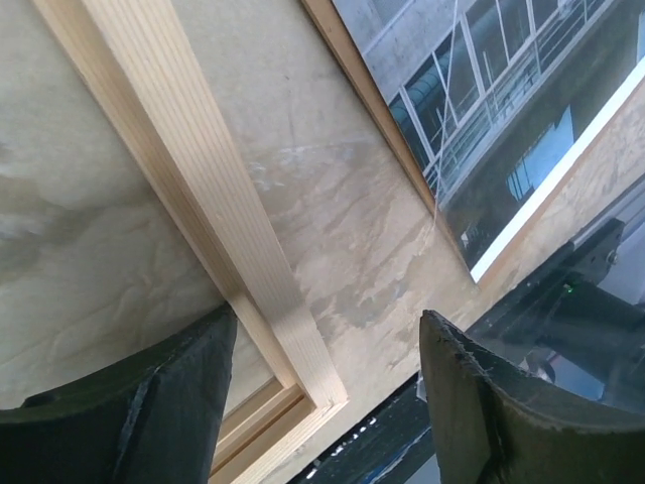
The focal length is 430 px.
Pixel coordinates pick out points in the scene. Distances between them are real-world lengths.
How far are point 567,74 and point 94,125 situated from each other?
20.9 cm

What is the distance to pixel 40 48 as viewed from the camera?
0.091 meters

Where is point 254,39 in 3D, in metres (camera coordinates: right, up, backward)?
(-0.017, 0.052, -0.113)

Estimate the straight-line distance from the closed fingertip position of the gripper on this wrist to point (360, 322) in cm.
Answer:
5.6

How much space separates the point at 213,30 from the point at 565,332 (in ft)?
1.035

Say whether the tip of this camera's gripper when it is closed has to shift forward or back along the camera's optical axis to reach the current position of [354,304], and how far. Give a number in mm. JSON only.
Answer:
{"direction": "forward", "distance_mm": 43}

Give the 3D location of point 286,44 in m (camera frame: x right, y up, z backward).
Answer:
(-0.010, 0.053, -0.118)

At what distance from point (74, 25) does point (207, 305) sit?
8.5cm

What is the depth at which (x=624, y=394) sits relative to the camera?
0.878 feet

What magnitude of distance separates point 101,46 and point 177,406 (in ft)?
0.256

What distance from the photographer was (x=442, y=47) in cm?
14.8

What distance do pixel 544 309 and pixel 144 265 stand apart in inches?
11.96

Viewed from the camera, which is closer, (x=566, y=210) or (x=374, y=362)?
(x=374, y=362)

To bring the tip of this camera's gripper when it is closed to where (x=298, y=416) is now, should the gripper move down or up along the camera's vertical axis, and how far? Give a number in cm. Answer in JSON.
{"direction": "down", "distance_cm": 5.1}

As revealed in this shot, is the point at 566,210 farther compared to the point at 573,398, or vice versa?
the point at 566,210

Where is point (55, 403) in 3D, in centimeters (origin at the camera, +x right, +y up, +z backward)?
(-4.3, -2.6, -7.2)

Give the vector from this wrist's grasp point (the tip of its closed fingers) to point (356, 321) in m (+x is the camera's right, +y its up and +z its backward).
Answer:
(0.014, -0.011, -0.050)

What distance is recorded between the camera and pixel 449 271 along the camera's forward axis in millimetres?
228

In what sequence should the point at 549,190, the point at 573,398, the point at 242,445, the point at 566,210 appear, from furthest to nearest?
the point at 566,210, the point at 549,190, the point at 242,445, the point at 573,398

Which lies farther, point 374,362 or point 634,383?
point 634,383

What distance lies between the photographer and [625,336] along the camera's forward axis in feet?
0.933

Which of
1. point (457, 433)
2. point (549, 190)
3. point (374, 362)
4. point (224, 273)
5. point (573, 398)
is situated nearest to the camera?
point (573, 398)

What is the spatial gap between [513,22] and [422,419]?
253mm

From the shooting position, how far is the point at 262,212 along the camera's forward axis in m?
0.132

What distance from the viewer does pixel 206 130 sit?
0.110m

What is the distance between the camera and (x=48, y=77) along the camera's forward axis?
0.306ft

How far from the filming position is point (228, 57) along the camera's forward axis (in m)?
0.112
